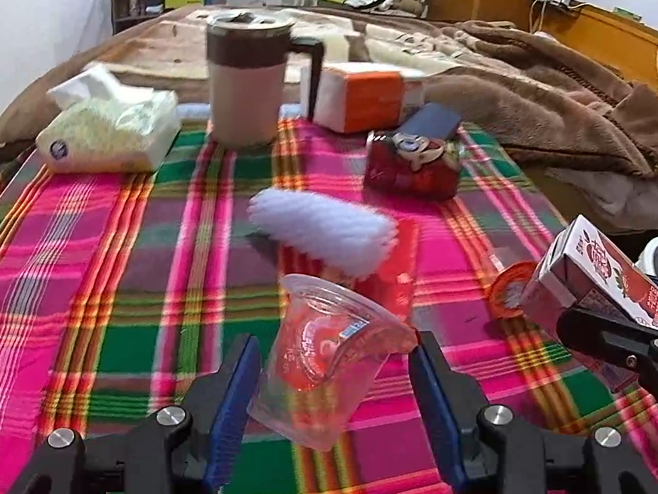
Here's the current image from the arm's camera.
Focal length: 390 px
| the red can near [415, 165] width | 2.0 inches. |
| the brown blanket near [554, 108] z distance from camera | 28.1 inches. |
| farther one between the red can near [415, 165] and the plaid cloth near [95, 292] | The red can. |
